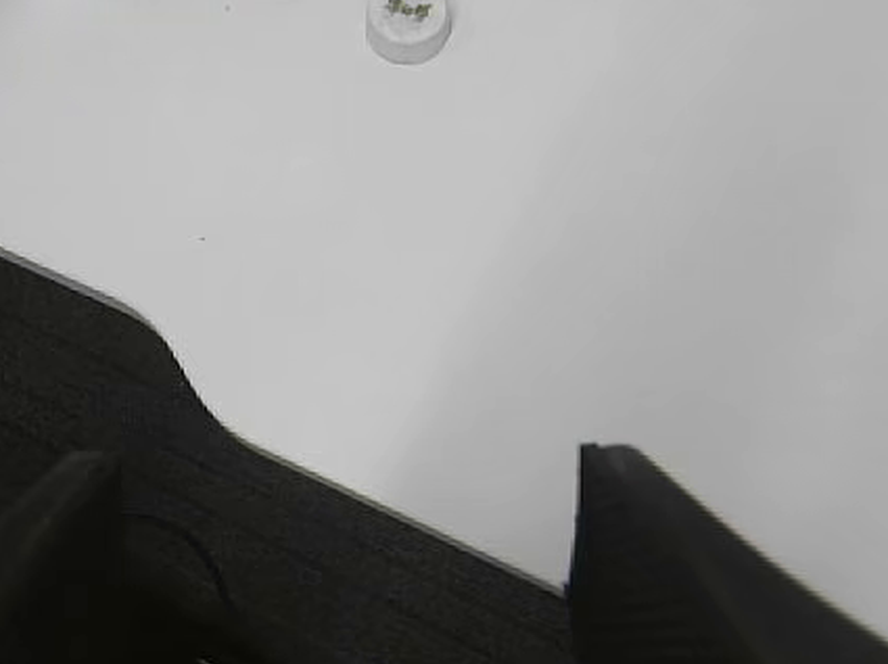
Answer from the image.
1. fingertips to the white cap, forward component along the tool axis only? No need to be exact.
27 centimeters
2. Looking down from my wrist, is the white cap off to my left? Yes or no?
No
